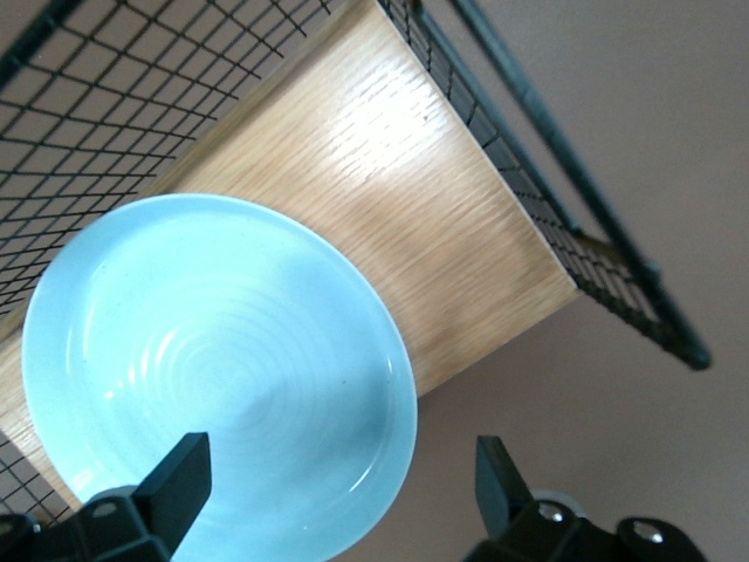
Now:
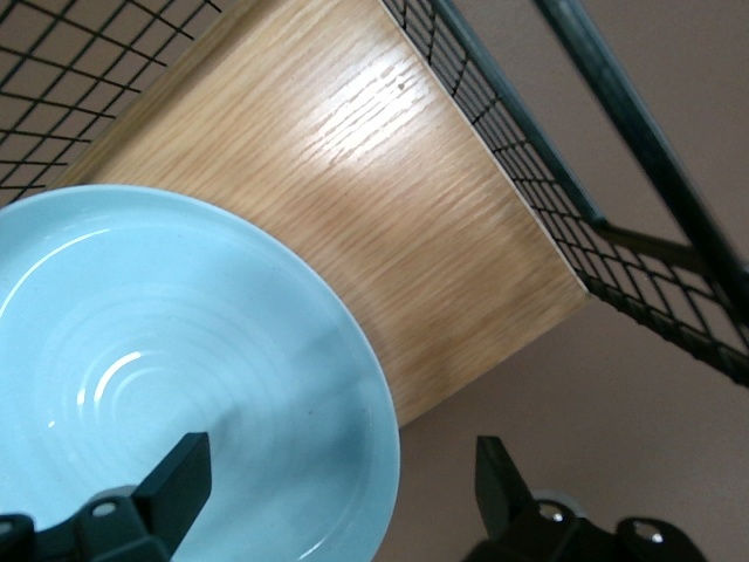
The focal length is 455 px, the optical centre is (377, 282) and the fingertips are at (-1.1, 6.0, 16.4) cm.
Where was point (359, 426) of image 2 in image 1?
[383, 397]
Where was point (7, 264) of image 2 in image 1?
[106, 254]
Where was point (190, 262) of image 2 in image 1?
[251, 256]
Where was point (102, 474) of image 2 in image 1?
[171, 430]
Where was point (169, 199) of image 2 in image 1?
[238, 205]
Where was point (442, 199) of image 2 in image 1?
[457, 209]
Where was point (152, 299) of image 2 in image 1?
[219, 285]
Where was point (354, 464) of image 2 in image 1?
[375, 432]
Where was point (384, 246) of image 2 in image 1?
[408, 246]
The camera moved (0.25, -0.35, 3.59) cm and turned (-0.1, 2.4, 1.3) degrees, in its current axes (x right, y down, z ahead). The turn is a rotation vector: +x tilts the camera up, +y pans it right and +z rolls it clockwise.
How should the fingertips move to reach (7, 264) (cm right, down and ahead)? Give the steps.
Match in image 1: (106, 254)
Lens distortion: small
With the camera's turn undone = (106, 254) rotated by (0.1, -2.4, -1.3) degrees = (79, 259)
Shift in x = 79 - 7 = 72 px
Pixels from centre = 79 - 377 = -298 px
Depth = (focal length * move right - pixels from centre * move ahead) / shift = (455 * 0.25 - (-298) * 3.59) / 72 = (113.75 - (-1069.82)) / 72 = 1183.57 / 72 = 16.4 cm
Right of the camera ≈ -13.5 cm
Down from the camera ≈ -0.7 cm
From the fingertips = (right, down, depth) - fingertips = (-13.5, -0.7, 16.4) - (-1.1, 6.0, 16.4) = (-12.4, -6.7, 0.0) cm
Would the fingertips close on that exact spot? no
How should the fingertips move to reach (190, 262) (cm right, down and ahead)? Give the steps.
Match in image 1: (251, 256)
Lens distortion: small
With the camera's turn undone = (251, 256) rotated by (0.1, -2.4, -1.3) degrees = (230, 258)
Shift in x = 230 - 190 = 40 px
Pixels from centre = 230 - 377 = -147 px
Depth = (focal length * move right - pixels from centre * move ahead) / shift = (455 * 0.25 - (-147) * 3.59) / 40 = (113.75 - (-527.73)) / 40 = 641.48 / 40 = 16.0 cm
Right of the camera = (x - centre x) * depth / focal length = (190 - 377) * 16.0 / 455 = -6.6 cm
Down from the camera = (y - centre y) * depth / focal length = (262 - 282) * 16.0 / 455 = -0.7 cm
From the fingertips = (right, down, depth) - fingertips = (-6.6, -0.7, 16.0) - (-1.1, 6.0, 16.4) = (-5.5, -6.7, -0.4) cm
Would the fingertips close on that exact spot? no
